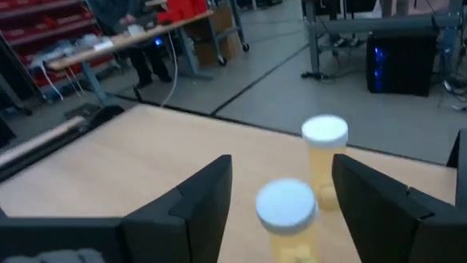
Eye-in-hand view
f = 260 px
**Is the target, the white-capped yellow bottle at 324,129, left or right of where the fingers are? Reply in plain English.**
The answer is right.

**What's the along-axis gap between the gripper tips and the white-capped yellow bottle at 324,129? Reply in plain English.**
4.5 cm from the fingertips.

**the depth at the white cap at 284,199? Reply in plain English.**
It's about 11.8 cm away.

